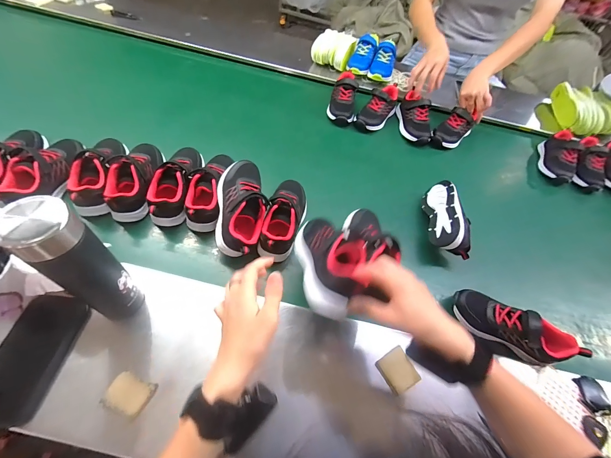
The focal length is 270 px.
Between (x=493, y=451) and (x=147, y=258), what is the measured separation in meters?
0.593

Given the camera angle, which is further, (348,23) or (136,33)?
(348,23)

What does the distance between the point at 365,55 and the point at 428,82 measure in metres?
0.240

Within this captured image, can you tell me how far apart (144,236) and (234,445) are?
1.361 feet

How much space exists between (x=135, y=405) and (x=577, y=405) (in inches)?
26.52

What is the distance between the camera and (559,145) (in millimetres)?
773

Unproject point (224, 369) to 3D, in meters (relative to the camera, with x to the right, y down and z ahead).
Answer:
(-0.085, 0.148, 0.287)

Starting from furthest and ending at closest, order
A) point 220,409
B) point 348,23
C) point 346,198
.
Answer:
point 348,23
point 346,198
point 220,409

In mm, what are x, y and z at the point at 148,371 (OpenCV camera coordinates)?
(-271, 247, 473)

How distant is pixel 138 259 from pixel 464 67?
1.199m

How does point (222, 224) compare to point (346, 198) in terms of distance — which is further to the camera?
point (346, 198)

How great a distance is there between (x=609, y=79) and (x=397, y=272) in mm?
1183

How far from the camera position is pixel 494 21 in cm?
87.7

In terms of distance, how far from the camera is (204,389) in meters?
0.283

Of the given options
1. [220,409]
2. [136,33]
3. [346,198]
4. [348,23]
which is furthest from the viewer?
[348,23]

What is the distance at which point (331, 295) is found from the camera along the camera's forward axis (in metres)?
0.353

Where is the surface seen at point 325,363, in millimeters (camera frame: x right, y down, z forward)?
(38, 261, 529)

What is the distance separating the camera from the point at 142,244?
21.72 inches

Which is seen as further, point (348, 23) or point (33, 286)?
point (348, 23)

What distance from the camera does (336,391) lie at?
0.506m

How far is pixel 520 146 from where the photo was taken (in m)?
0.855

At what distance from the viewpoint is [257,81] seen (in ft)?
2.971

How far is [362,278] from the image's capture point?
1.146 feet
